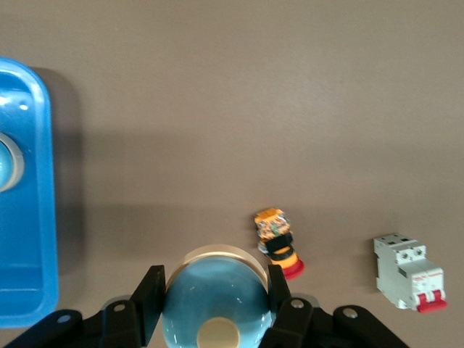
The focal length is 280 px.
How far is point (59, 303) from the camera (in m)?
0.319
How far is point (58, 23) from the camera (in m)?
0.265
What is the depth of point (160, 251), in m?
0.322
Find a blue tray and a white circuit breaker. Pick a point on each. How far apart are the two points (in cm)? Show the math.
Blue tray: pixel (27, 230), depth: about 29.6 cm
White circuit breaker: pixel (409, 279), depth: about 30.0 cm
Difference across the image: about 41.3 cm
Depth difference = 30.0 - 29.6 = 0.4 cm
Straight-line distance = sqrt(difference across the image^2 + depth difference^2) = sqrt(41.3^2 + 0.4^2) = 41.3 cm
